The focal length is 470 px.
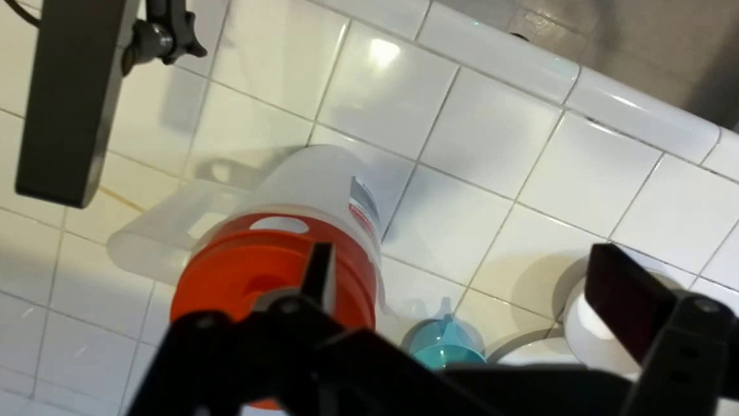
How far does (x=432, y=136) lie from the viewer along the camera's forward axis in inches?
18.51

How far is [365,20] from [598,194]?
29.0 centimetres

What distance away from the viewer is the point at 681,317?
11.0cm

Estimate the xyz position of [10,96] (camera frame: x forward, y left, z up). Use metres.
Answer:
(0.478, 0.359, 0.112)

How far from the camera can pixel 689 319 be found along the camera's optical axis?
108mm

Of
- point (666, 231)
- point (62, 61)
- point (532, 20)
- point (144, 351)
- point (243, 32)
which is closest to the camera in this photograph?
point (62, 61)

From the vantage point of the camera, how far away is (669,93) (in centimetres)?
134.1

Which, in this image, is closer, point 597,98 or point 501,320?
point 597,98

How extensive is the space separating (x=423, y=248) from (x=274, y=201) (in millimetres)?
243

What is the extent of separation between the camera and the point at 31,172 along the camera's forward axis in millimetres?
251

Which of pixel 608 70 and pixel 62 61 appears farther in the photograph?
pixel 608 70

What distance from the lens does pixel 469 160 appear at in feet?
1.561

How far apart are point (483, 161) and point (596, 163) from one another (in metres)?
0.113

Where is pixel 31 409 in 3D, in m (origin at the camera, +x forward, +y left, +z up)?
(0.613, 0.433, -0.259)

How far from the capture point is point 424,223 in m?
0.502

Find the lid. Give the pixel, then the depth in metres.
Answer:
(238,273), 0.254 metres

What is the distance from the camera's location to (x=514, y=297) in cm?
52.6

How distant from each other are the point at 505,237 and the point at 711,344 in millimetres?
416

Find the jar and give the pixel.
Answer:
[311, 180]
